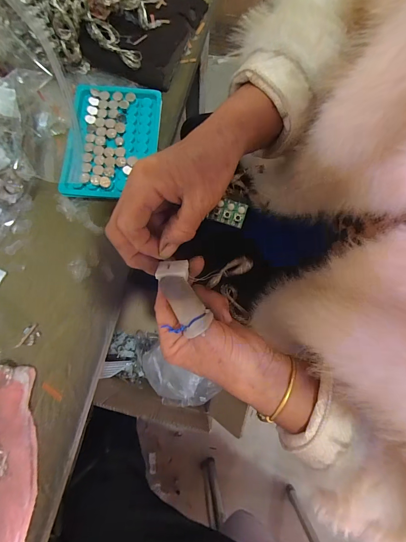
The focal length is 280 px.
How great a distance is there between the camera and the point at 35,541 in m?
0.258

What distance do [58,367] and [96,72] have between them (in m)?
0.340

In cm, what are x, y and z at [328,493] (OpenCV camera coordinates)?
(10.4, 18.3, 24.4)

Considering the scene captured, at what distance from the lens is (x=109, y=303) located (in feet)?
0.947

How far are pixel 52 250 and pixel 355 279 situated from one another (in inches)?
11.49

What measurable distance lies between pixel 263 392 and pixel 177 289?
0.112 metres

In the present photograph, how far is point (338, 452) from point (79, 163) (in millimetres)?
357

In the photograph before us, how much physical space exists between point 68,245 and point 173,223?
0.459 ft

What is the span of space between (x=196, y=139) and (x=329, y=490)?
30.1 cm

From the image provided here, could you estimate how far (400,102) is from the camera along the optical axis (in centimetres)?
16.9

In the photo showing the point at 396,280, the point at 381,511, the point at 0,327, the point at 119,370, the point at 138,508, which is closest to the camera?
the point at 396,280

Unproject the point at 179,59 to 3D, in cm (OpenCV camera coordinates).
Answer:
(-3.0, -27.1, 34.1)

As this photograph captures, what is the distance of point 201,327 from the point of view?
0.749 ft

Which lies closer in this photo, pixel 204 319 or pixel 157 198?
pixel 157 198

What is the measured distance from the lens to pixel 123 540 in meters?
0.455

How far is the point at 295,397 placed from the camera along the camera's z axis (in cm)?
24.2

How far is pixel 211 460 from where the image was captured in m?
0.924

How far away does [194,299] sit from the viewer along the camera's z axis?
23.9 centimetres

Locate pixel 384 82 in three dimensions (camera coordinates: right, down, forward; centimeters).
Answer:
(11.6, -12.1, 16.8)

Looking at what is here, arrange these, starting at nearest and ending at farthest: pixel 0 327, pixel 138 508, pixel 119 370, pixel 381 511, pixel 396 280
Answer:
pixel 396 280, pixel 381 511, pixel 0 327, pixel 138 508, pixel 119 370

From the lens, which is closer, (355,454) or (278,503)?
(355,454)

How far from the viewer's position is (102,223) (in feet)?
0.993

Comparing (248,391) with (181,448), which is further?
(181,448)
